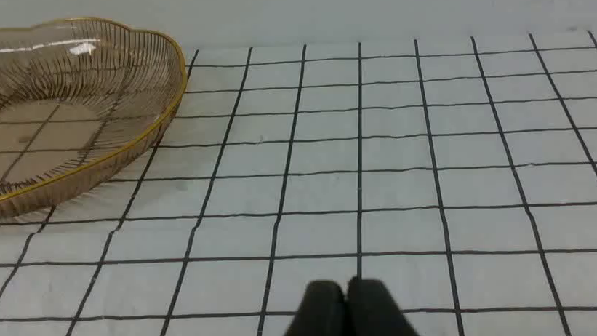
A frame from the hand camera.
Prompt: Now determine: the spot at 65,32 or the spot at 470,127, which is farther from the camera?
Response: the spot at 65,32

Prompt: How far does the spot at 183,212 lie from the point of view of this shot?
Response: 16.1 inches

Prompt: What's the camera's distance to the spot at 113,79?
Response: 21.6 inches

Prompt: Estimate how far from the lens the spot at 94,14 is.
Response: 23.5 inches

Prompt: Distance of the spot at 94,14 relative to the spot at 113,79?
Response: 3.4 inches

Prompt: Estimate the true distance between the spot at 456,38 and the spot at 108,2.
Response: 12.1 inches

